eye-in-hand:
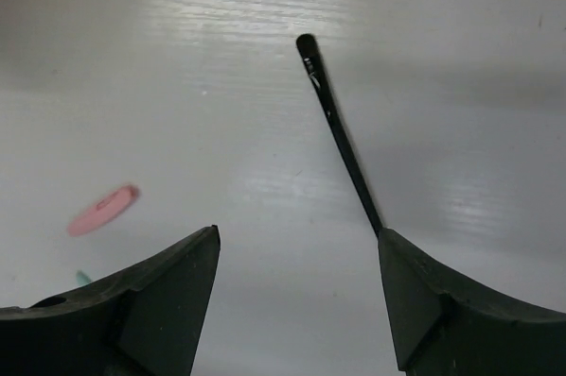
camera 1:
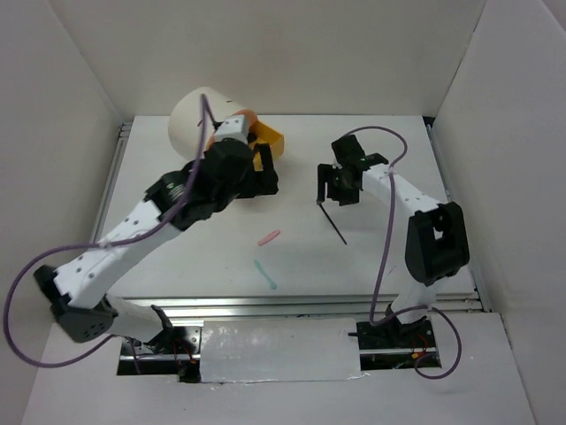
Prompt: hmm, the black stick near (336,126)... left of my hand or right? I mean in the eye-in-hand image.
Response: right

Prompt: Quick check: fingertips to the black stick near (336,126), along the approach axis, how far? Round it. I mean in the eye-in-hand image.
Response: 8 cm

